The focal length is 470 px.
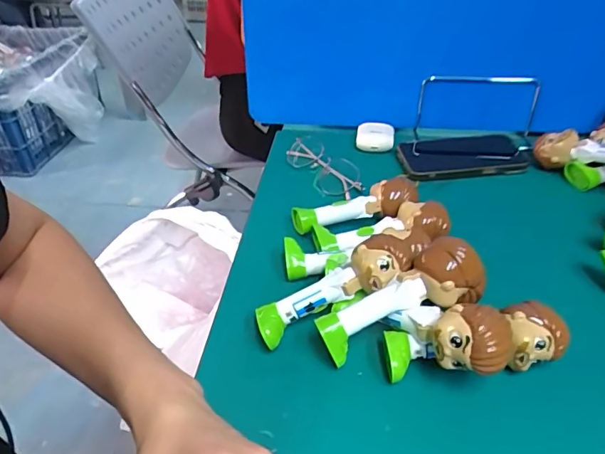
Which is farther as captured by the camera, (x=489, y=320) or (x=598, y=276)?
(x=598, y=276)

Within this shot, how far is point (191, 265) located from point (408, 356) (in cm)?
75.5

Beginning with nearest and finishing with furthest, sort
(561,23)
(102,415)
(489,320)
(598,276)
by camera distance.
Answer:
(489,320), (598,276), (561,23), (102,415)

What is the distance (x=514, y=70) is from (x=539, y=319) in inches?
14.76

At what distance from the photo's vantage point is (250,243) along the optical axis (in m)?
0.472

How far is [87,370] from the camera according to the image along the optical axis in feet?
0.979

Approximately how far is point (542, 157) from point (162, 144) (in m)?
1.846

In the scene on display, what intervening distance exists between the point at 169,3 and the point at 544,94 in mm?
1222

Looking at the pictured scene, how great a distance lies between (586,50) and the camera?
57.4 cm

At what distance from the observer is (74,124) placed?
2.417 m

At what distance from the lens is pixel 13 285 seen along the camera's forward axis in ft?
1.077

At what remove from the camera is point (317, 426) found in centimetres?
30.7

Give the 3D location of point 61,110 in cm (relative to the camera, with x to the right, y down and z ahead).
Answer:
(-119.1, -57.5, 230.9)

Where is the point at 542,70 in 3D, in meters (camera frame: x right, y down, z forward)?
(0.304, -0.199, 0.592)

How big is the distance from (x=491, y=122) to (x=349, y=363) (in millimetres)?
457

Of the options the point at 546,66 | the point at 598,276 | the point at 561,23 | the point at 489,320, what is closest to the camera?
the point at 489,320

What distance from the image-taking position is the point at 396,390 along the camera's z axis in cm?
32.4

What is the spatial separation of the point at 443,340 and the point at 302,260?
14.5 centimetres

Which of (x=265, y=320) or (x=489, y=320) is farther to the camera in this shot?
(x=265, y=320)

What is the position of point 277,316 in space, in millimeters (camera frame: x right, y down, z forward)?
(-19, 66, 345)

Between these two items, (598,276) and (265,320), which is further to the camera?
(598,276)

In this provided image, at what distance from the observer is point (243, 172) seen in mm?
1229

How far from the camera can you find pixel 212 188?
1.159 metres
